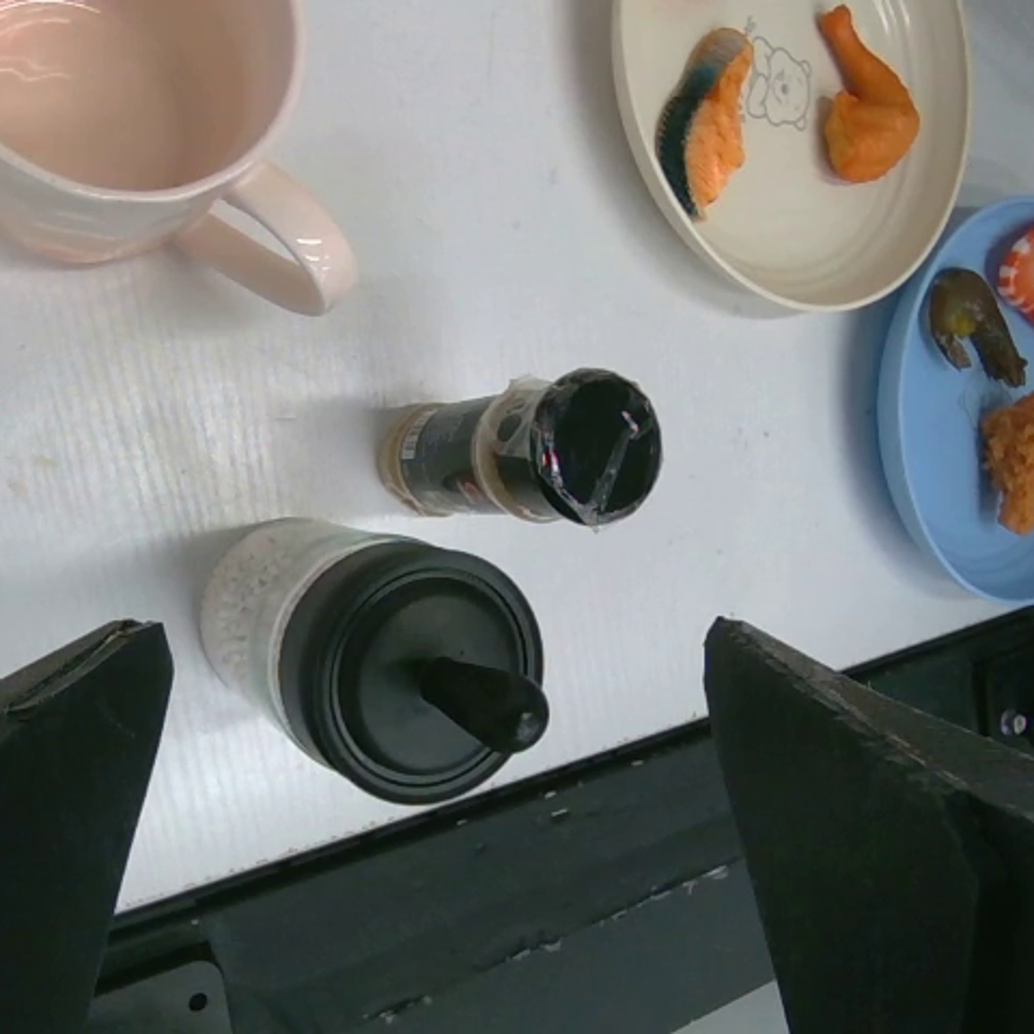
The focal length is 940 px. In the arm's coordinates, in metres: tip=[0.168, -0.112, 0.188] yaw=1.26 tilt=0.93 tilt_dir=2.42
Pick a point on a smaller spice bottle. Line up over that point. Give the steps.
Smaller spice bottle: pixel (524, 451)
Going straight down, the gripper lands at: (188, 559)
Error right in the picture ≈ 0.064 m
Error up in the picture ≈ 0.033 m
Picture right, in the arm's axes = (cos(yaw), sin(yaw)) = (cos(1.26), sin(1.26)) = (0.306, 0.952)
Picture up, in the arm's axes = (-sin(yaw), cos(yaw)) = (-0.952, 0.306)
Move = error right × picture right + error up × picture up = 0.064 × (0.306, 0.952) + 0.033 × (-0.952, 0.306) = (-0.012, 0.071) m
Goal = tip + move = (0.168, -0.112) + (-0.012, 0.071) = (0.156, -0.041) m
Length of the move = √((-0.012)² + 0.071²) = 0.072 m
Lined up already (within 0.02 m)? 0.072 ≥ 0.02, so no
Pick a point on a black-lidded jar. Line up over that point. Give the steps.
Black-lidded jar: pixel (380, 660)
Going straight down, the gripper lands at: (188, 559)
Error right in the picture ≈ 0.018 m
Error up in the picture ≈ -0.015 m
Picture right, in the arm's axes = (cos(yaw), sin(yaw)) = (cos(1.26), sin(1.26)) = (0.306, 0.952)
Picture up, in the arm's axes = (-sin(yaw), cos(yaw)) = (-0.952, 0.306)
Move = error right × picture right + error up × picture up = 0.018 × (0.306, 0.952) + (-0.015) × (-0.952, 0.306) = (0.020, 0.013) m
Goal = tip + move = (0.168, -0.112) + (0.020, 0.013) = (0.188, -0.099) m
Length of the move = √(0.020² + 0.013²) = 0.024 m
Lined up already (within 0.02 m)? 0.024 ≥ 0.02, so no
